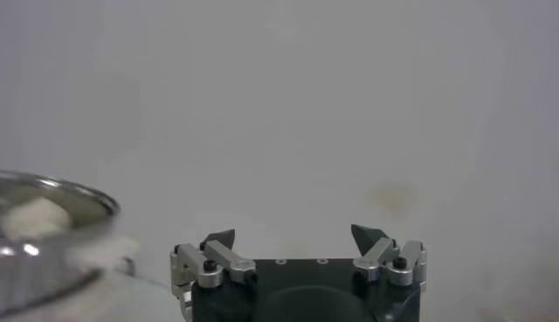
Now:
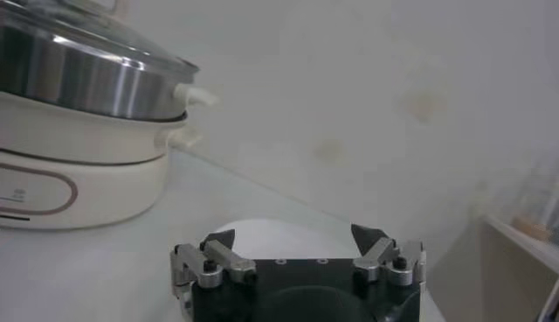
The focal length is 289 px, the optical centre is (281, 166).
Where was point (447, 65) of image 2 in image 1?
[408, 151]
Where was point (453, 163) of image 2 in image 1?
[444, 255]
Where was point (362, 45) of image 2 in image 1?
[314, 144]
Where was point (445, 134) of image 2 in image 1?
[425, 224]
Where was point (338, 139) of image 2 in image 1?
[307, 245]
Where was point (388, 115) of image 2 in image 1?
[357, 213]
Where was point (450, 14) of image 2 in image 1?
[396, 102]
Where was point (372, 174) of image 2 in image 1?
hidden
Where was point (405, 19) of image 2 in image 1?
[352, 113]
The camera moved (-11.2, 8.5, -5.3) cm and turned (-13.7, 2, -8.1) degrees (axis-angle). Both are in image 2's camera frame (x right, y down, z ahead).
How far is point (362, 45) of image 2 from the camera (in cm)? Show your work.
Match in image 1: (314, 144)
Lens distortion: small
With the camera's turn undone = (314, 144) rotated by (13.7, -2, 8.1) degrees = (313, 77)
Disparity in x = 313 - 362 = -49 px
Pixels from centre = 313 - 281 = 32 px
Depth = (focal length * move right - pixels from centre * move ahead) / disparity = (289 * (-11.2) - 32 * (-5.3)) / (-49) = (-3236.8 - (-169.6)) / (-49) = -3067.2 / (-49) = 62.6 cm
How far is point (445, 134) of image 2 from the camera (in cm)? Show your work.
Match in image 1: (425, 224)
Lens distortion: small
With the camera's turn undone = (425, 224) rotated by (13.7, -2, 8.1) degrees = (405, 172)
Disparity in x = 405 - 445 = -40 px
Pixels from centre = 405 - 281 = 124 px
Depth = (focal length * move right - pixels from centre * move ahead) / disparity = (289 * (-11.2) - 124 * (-5.3)) / (-40) = (-3236.8 - (-657.2)) / (-40) = -2579.6 / (-40) = 64.5 cm
